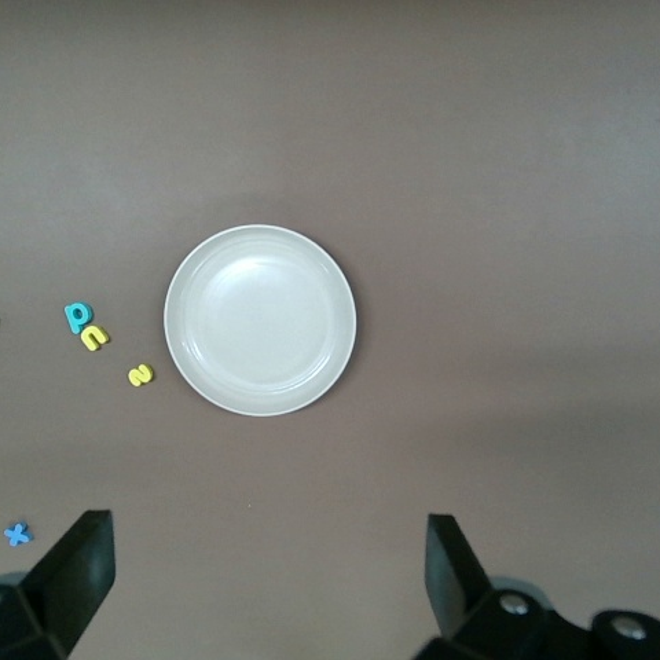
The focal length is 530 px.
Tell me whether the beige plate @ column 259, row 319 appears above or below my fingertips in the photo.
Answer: above
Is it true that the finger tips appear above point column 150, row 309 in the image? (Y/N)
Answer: N
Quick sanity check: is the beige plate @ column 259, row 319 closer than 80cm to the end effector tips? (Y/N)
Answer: Y
